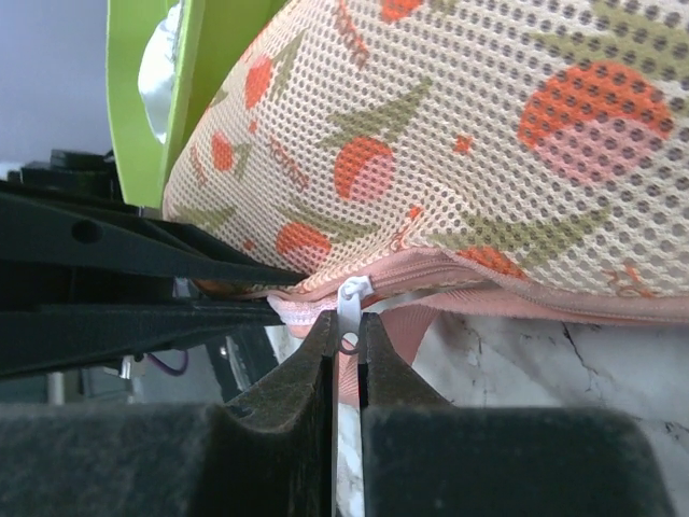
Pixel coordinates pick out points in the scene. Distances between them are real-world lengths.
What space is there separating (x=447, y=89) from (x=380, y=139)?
0.099ft

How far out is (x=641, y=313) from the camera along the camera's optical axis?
0.088 meters

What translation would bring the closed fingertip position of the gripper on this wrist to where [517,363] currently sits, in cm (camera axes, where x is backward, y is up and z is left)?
(-1.6, -1.9, -6.0)

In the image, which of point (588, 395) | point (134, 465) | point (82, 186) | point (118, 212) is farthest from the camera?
point (82, 186)

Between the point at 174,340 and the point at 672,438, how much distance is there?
171 mm

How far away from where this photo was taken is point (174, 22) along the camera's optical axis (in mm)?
340

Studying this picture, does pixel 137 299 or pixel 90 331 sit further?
pixel 137 299

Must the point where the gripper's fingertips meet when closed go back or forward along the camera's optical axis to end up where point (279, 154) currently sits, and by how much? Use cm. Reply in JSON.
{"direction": "forward", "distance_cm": 2.0}

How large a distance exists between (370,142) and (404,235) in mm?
29

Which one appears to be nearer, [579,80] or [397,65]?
[579,80]

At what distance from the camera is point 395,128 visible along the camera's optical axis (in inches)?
5.13

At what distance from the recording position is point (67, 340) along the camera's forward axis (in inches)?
6.41

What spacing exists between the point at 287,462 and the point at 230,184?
160 mm

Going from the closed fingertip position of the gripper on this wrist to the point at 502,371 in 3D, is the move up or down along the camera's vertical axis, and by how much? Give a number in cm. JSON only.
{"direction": "down", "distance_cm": 2.3}

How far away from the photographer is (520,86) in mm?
93

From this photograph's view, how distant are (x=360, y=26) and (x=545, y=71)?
58mm

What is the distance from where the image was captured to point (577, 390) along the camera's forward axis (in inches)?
5.72

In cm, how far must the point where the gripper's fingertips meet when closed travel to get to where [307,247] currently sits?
4.1

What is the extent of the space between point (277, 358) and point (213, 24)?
218 mm

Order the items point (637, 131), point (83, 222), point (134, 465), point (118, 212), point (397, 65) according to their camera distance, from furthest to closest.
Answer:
1. point (118, 212)
2. point (83, 222)
3. point (397, 65)
4. point (637, 131)
5. point (134, 465)

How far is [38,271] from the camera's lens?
170 millimetres

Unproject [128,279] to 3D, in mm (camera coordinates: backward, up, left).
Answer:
(-193, -9, 87)

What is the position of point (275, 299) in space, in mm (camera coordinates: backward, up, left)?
(-175, -15, 25)

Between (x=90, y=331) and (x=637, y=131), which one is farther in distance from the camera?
(x=90, y=331)

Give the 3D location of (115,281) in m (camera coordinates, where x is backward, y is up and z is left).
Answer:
(-0.190, -0.009, 0.090)

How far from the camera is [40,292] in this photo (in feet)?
0.563

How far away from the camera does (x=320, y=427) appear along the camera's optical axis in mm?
66
